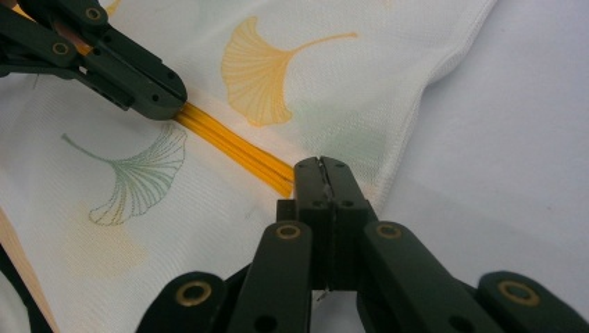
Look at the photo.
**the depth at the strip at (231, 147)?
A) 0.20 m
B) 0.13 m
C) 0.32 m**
B)

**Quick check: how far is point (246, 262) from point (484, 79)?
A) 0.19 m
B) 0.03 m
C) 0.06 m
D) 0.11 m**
D)

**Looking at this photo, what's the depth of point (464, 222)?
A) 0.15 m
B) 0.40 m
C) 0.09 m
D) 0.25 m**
C)

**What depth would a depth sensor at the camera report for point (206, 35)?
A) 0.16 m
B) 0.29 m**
A)

